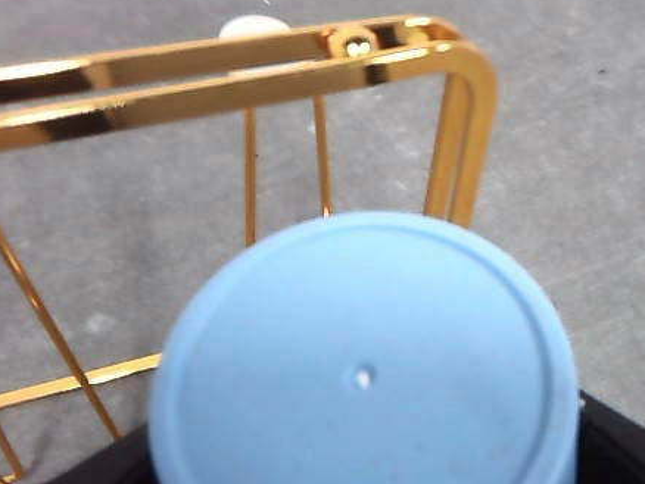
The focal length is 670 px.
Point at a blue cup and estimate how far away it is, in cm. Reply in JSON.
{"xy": [362, 422], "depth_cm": 8.5}
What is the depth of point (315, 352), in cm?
9.1
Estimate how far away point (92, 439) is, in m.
0.256
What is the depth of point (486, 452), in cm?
8.2
